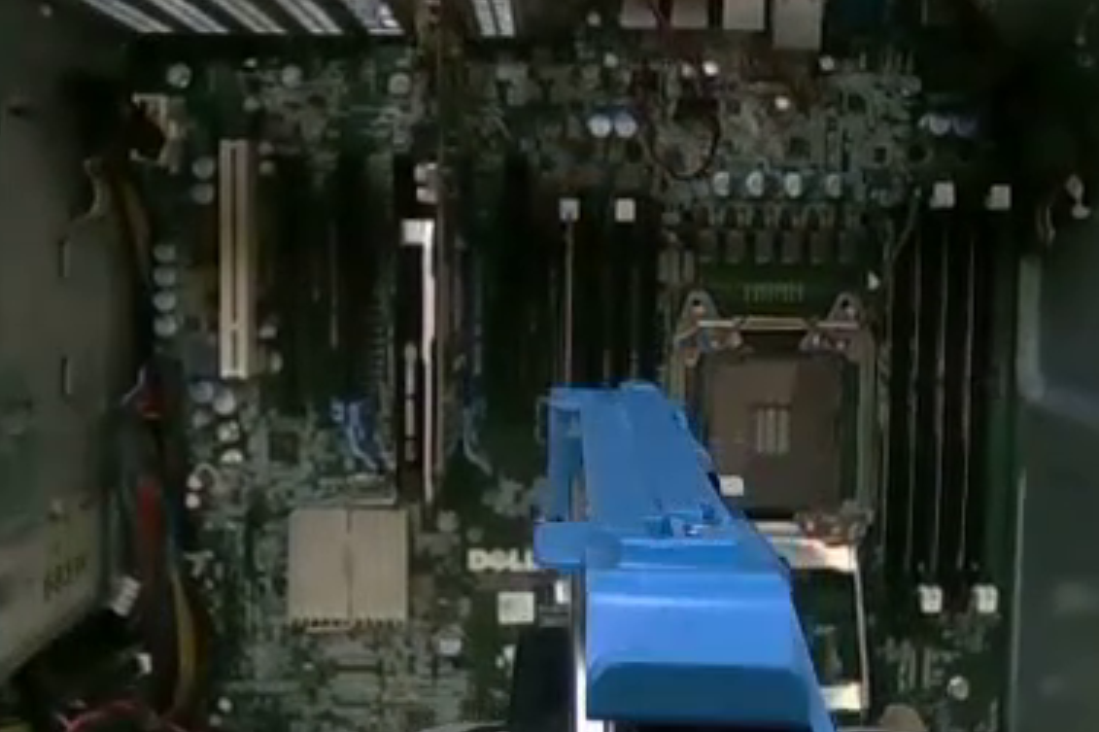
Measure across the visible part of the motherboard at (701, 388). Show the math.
Actual size ≈ 31.2 cm
Opposite edges: (174, 411), (1004, 376)
Size in the image = √((1004 − 174)² + (411 − 376)²) = 831 px
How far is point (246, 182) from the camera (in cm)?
41.6
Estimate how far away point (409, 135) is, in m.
0.43
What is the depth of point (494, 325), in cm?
43.0
